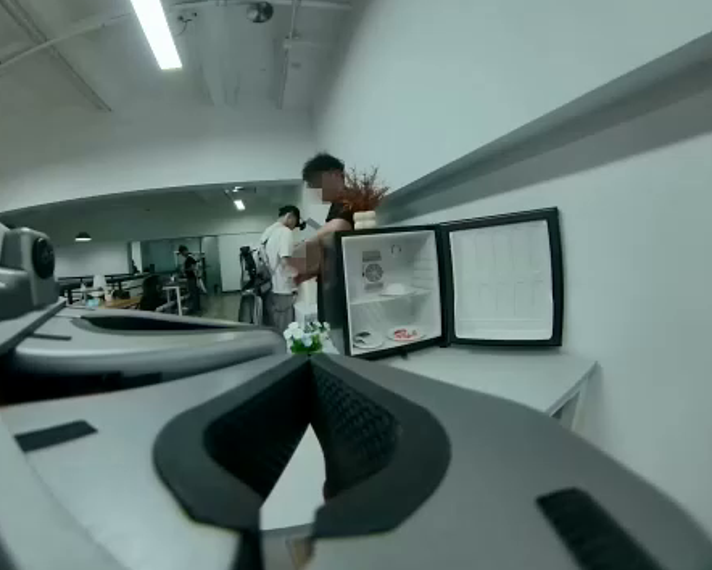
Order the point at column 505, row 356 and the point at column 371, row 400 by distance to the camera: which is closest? The point at column 371, row 400.
